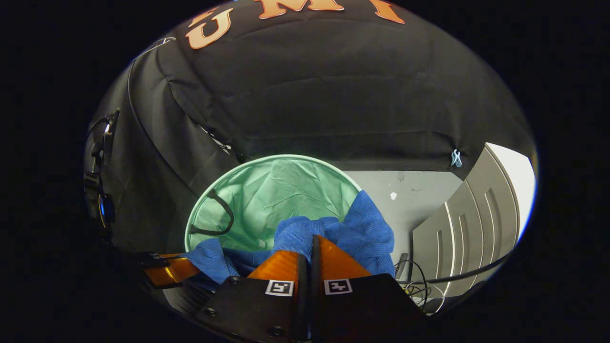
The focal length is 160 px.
For the spot at column 201, row 102 and the spot at column 301, row 239, whose distance to the camera is larger? Answer: the spot at column 201, row 102
How far apart are the spot at column 218, row 160 and the spot at column 301, row 239 in real space, point to point? A rough figure will do. Answer: about 953 mm
camera to the spot at column 291, row 82 longer than camera to the spot at column 218, row 160? Answer: no
How far from the camera would you say the spot at column 336, row 107 is? A rough figure will do. Answer: about 667 mm
